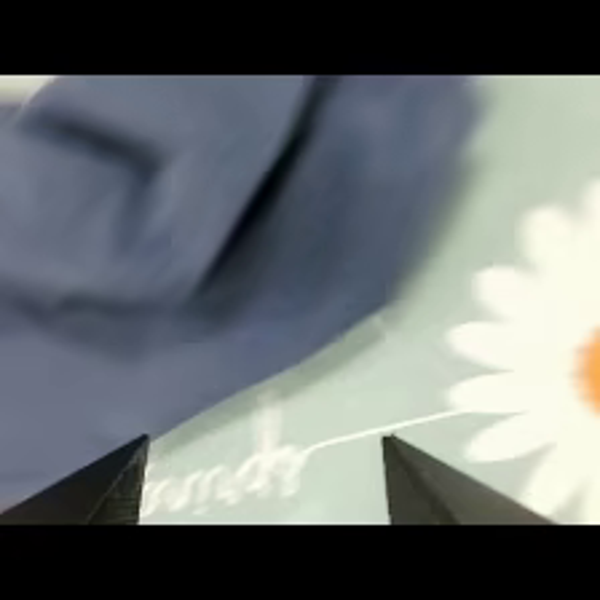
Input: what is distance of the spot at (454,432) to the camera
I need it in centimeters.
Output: It's 22.5 cm away.
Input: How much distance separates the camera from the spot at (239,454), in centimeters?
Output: Roughly 26.8 cm.
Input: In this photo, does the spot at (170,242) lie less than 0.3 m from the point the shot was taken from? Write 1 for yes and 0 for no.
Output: 1
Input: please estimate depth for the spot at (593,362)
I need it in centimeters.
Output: I'd estimate 19.9 cm.
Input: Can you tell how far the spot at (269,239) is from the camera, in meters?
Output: 0.239 m from the camera.
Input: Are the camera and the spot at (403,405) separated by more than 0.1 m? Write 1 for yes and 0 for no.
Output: 1
